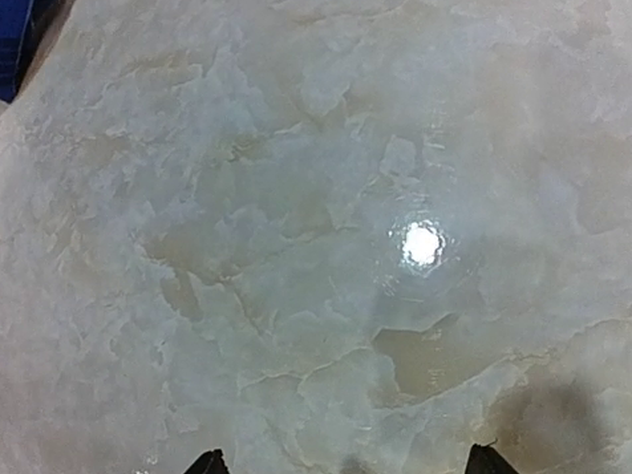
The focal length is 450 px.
Please report the distance between the lens and the surface at (221, 356). Reply in plain English.
Answer:
Somewhere near 186 mm.
How far into the scene is the surface at (515, 80), counting from the camera? Reply in plain English.
Answer:
The surface at (515, 80) sits about 167 mm away.
For this image, determine the depth of the surface at (73, 81). Reply in plain English.
Answer:
Depth: 270 mm.
Give me the direct distance from the surface at (283, 118) to the surface at (515, 80). Reply in plain English.
Answer:
It's about 103 mm.
